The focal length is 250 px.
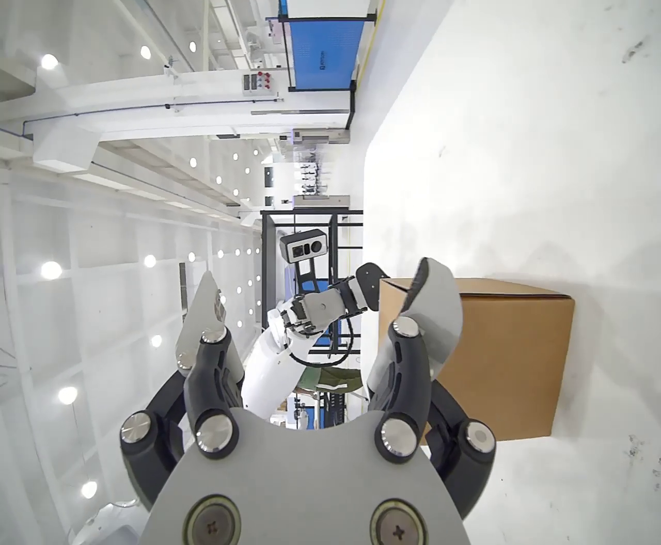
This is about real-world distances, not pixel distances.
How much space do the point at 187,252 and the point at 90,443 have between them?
319.3 centimetres

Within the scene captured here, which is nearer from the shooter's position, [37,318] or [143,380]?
[37,318]

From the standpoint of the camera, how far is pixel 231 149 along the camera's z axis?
5.278 m

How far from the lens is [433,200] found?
27.7cm

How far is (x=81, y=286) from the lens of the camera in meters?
3.210

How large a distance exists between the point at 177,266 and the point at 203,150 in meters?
2.181

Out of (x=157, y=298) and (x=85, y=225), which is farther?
(x=157, y=298)

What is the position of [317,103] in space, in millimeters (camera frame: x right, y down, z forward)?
(76, -1905, 2835)

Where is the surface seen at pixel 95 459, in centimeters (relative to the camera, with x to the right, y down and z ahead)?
(-294.4, 265.4, 324.7)

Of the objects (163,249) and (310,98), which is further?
(163,249)

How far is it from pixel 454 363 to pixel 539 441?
0.079 m

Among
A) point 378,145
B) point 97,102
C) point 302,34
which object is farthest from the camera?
point 97,102

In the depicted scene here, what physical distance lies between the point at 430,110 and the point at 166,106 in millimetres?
3502

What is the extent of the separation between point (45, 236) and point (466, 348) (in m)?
4.256

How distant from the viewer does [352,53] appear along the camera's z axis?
234.0cm

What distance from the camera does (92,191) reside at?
337.3 cm

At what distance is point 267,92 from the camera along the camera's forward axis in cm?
278.0

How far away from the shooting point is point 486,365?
12.8 cm

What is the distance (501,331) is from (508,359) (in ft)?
0.055

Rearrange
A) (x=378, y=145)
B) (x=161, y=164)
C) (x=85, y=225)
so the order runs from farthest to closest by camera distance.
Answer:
(x=161, y=164), (x=85, y=225), (x=378, y=145)

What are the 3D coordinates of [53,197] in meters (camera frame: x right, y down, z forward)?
(-3.156, -0.858, 2.946)

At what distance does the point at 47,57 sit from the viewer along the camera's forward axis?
2.374 m

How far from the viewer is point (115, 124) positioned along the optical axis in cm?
280.9
